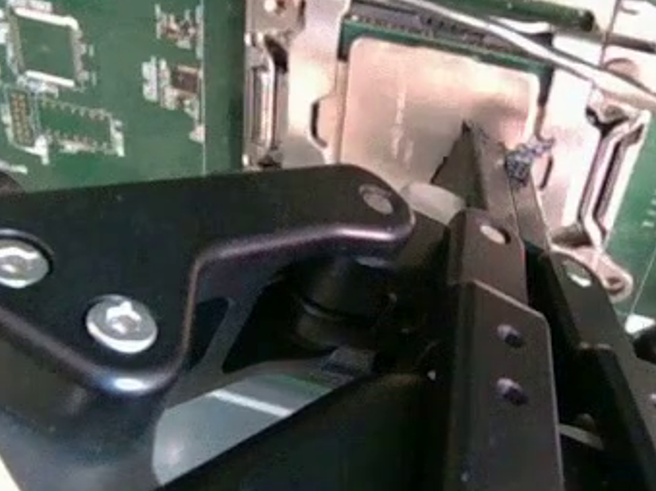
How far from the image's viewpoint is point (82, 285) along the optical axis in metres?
0.08

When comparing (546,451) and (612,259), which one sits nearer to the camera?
(546,451)

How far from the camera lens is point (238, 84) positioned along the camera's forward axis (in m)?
0.17

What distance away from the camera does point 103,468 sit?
0.239 feet

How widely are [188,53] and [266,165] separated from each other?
0.098 ft

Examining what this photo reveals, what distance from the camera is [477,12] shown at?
5.72 inches

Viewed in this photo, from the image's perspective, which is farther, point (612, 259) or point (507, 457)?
point (612, 259)

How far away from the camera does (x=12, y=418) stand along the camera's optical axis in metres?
0.07

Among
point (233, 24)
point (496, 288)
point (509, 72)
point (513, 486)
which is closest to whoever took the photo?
point (513, 486)

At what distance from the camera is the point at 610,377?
9.2cm

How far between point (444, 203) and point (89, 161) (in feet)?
0.34

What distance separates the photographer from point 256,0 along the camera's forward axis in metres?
0.15

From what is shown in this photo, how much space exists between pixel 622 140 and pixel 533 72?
0.02 m

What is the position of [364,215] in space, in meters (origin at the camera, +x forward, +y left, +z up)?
(0.108, -0.005, 0.004)

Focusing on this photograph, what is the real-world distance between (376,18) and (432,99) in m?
0.02

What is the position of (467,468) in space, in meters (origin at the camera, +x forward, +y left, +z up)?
(0.068, -0.013, -0.020)

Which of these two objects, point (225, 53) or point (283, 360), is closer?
point (283, 360)

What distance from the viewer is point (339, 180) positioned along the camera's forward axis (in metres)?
0.11

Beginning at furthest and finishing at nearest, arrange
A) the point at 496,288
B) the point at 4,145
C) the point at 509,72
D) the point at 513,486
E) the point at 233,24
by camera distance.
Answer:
1. the point at 4,145
2. the point at 233,24
3. the point at 509,72
4. the point at 496,288
5. the point at 513,486

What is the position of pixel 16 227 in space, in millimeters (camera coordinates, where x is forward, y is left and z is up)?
(80, 31, 2)

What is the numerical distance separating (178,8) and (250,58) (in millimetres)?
20

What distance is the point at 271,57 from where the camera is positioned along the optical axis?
16.1 centimetres

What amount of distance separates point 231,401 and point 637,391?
0.494ft
